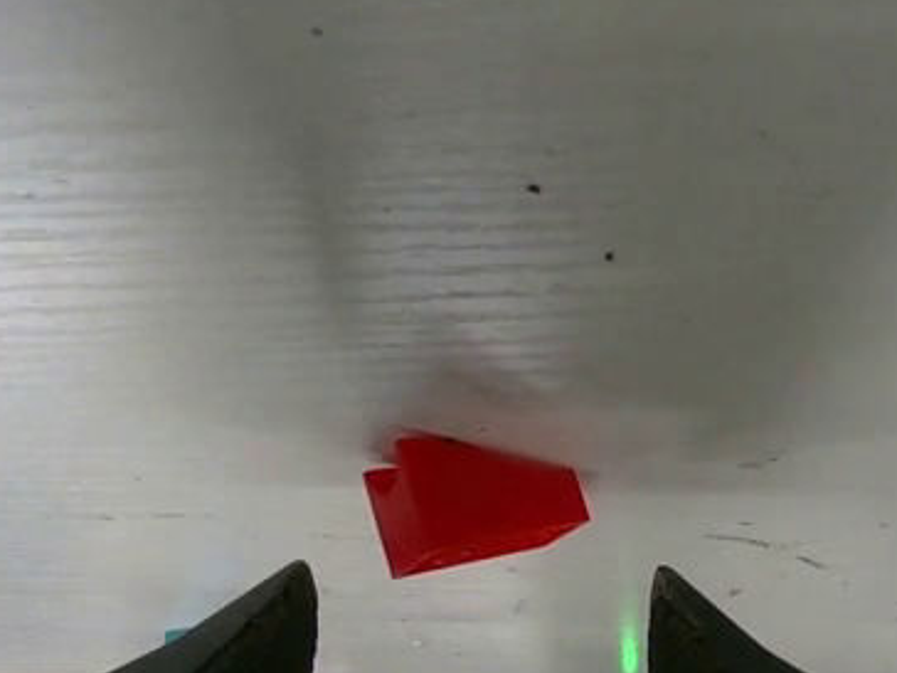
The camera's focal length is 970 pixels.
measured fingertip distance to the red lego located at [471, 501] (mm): 14
